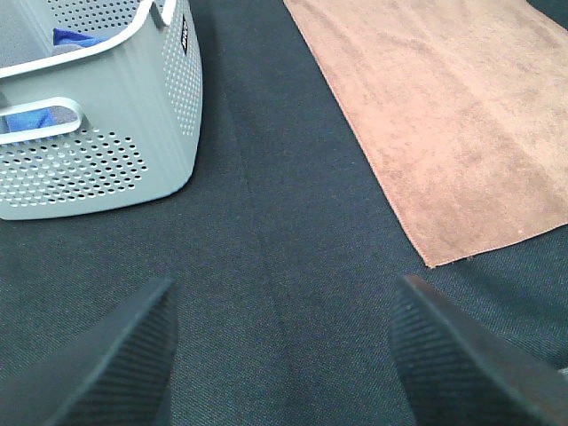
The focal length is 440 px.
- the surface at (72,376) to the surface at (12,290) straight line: 42.3 cm
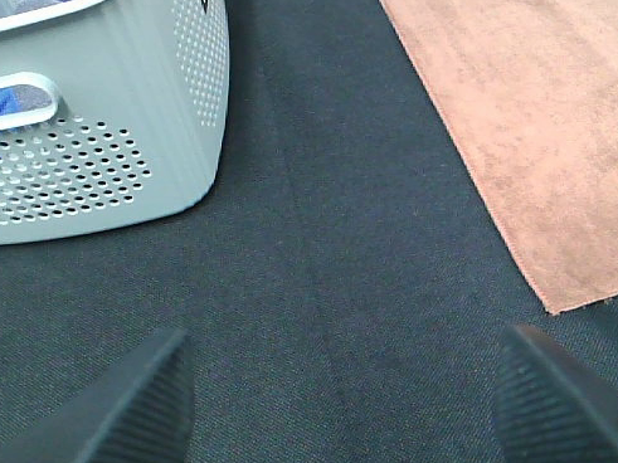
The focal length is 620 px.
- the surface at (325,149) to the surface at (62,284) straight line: 22.2 cm
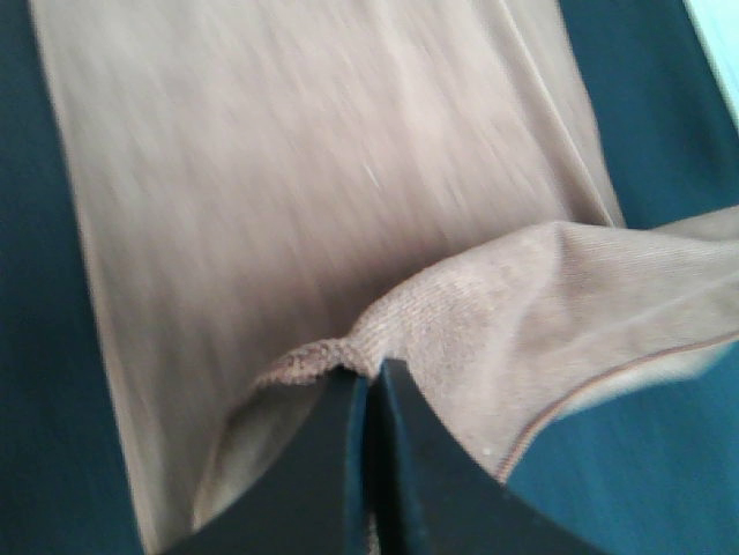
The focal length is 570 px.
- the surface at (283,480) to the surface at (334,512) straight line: 1.1 cm
